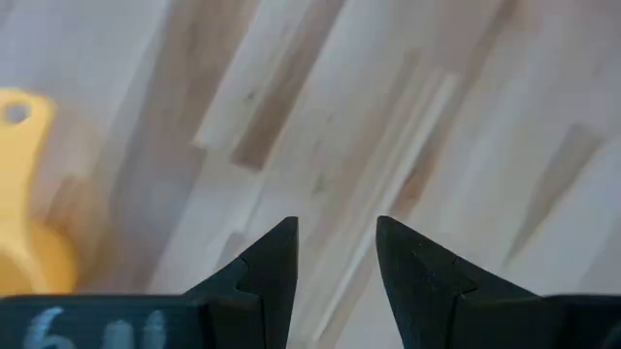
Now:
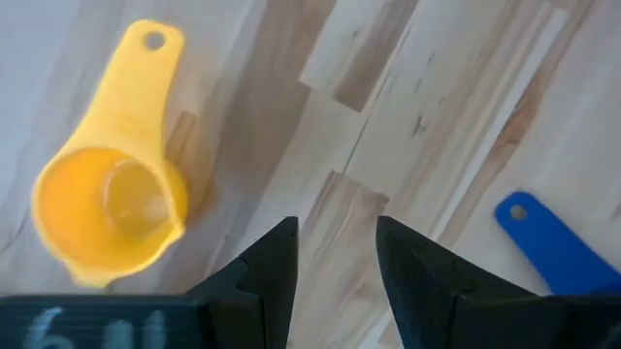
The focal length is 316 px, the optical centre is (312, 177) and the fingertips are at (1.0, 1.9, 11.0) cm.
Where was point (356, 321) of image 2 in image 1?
out of view
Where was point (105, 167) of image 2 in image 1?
out of view
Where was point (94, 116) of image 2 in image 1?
out of view
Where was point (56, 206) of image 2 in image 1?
out of view
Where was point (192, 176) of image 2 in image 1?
[81, 243]
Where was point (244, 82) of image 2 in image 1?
[132, 148]
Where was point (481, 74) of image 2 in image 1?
[380, 133]
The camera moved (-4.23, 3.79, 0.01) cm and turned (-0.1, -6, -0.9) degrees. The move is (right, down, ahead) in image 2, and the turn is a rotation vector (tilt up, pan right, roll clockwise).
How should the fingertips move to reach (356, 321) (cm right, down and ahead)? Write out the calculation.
Same point in image 1: out of view, so can't triangulate
Estimated depth ≈ 22.3 cm
Right of the camera = (x − centre x) × depth ÷ focal length = (356 − 312) × 22.3 ÷ 316 = 3.1 cm
Down from the camera = (y − centre y) × depth ÷ focal length = (321 − 177) × 22.3 ÷ 316 = 10.2 cm
Offset = (right, down, depth) − fingertips = (3.1, 10.2, 22.3) − (1.0, 1.9, 11.0) = (2.1, 8.3, 11.3) cm
Between the fingers? no
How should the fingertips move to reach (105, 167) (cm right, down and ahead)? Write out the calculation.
Same point in image 1: out of view, so can't triangulate
Estimated depth ≈ 18.6 cm
Right of the camera ≈ -12.4 cm
Down from the camera ≈ -0.6 cm
Offset = (right, down, depth) − fingertips = (-12.4, -0.6, 18.6) − (1.0, 1.9, 11.0) = (-13.4, -2.5, 7.6) cm
Between the fingers? no
